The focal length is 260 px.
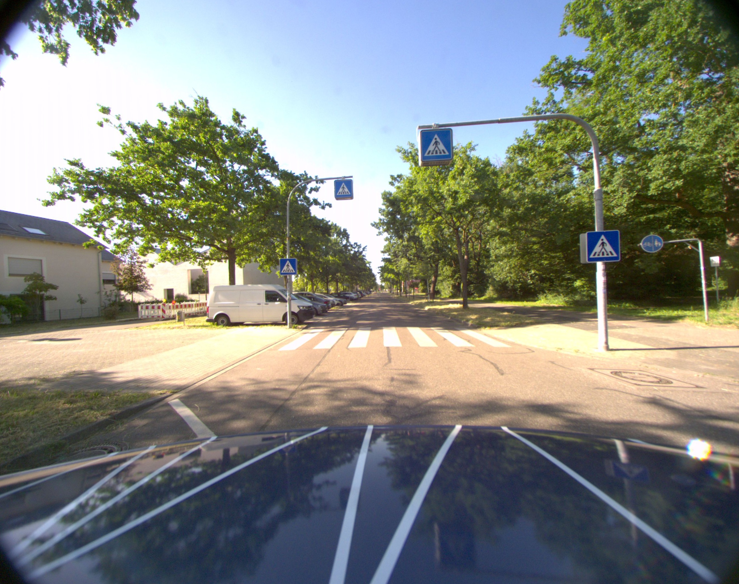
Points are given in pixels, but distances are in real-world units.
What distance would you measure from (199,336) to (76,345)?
4047 mm

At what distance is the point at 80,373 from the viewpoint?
6117mm

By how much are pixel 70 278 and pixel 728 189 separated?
47331mm

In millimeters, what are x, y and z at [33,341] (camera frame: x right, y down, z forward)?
(-13527, 2006, 10574)

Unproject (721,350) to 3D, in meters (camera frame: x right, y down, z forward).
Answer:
(8.59, 1.43, 6.26)

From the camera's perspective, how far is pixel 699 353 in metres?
6.07

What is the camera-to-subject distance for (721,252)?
12971mm

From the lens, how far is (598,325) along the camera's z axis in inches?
396

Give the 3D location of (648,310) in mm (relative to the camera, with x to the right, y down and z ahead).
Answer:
(14806, 982, 13681)

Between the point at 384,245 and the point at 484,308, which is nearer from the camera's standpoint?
the point at 484,308

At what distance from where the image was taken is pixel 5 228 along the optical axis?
20.9 m

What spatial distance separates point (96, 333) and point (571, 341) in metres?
19.7

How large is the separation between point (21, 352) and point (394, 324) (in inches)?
530

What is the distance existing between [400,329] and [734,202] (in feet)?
61.7

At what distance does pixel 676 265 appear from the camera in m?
16.0

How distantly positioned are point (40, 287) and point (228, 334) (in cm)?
2101

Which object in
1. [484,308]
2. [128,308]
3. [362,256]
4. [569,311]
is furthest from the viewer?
[362,256]

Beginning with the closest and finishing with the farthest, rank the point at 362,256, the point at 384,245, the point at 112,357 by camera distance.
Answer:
the point at 112,357 → the point at 384,245 → the point at 362,256

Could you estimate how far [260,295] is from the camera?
503 inches

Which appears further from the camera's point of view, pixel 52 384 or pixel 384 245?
pixel 384 245

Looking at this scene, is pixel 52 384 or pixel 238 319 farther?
pixel 238 319

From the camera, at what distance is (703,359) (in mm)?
5734

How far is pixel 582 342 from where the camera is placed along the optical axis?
305 inches
